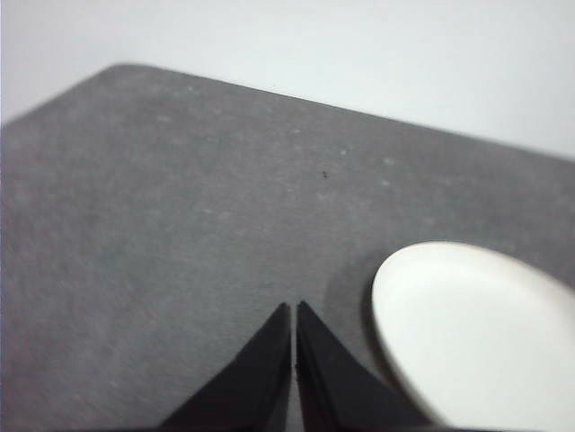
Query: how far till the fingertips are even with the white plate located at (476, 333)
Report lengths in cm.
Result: 15
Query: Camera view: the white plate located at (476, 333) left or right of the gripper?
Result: right
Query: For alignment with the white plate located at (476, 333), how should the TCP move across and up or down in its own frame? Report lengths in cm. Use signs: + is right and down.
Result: [13, 12]
